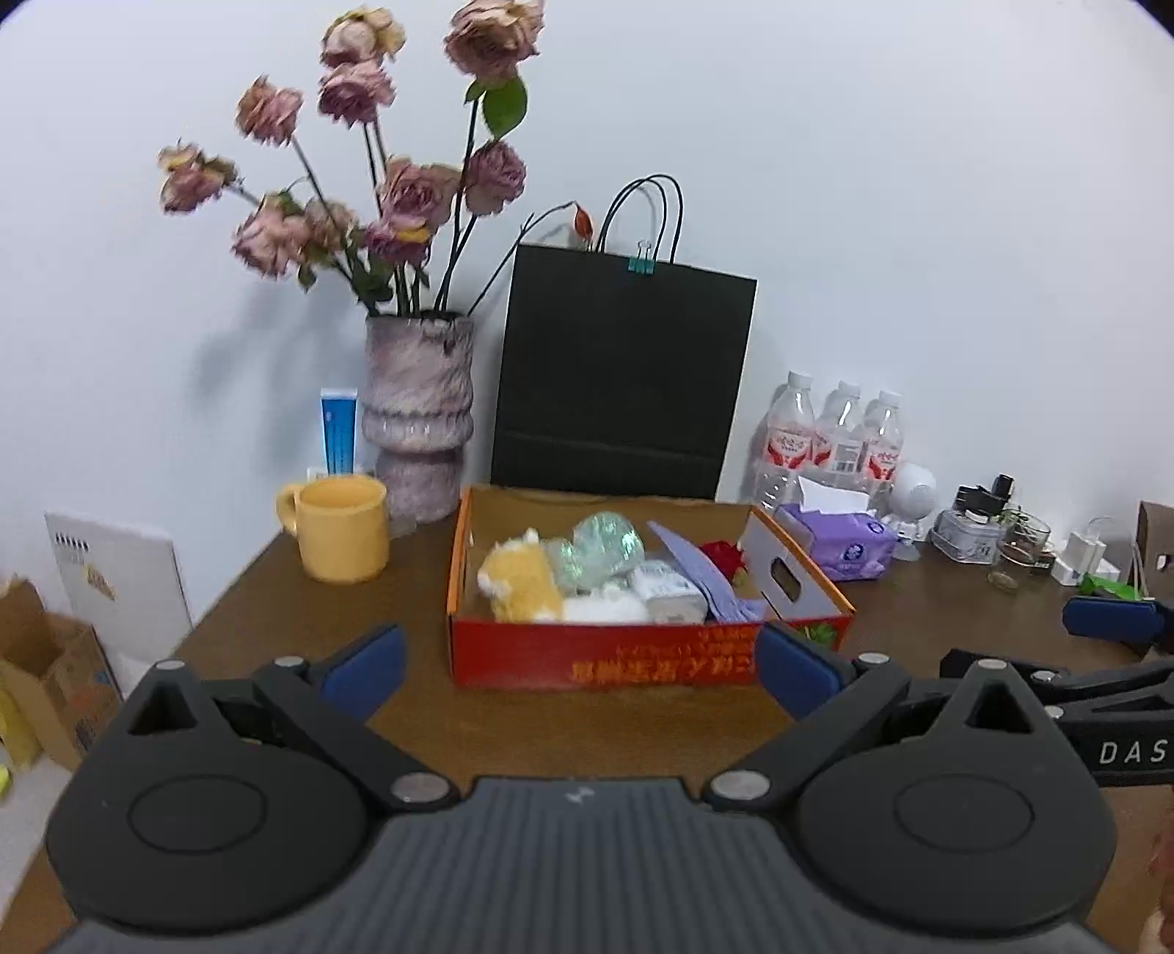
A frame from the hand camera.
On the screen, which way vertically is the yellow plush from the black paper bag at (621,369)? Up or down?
down
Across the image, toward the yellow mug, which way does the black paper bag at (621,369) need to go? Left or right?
left
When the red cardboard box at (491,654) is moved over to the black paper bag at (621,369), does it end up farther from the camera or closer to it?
farther
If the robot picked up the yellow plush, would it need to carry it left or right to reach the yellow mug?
left
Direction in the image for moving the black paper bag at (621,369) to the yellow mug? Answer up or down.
down
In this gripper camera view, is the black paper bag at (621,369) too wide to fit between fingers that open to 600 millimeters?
nope
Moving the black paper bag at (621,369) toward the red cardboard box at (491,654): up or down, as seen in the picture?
down
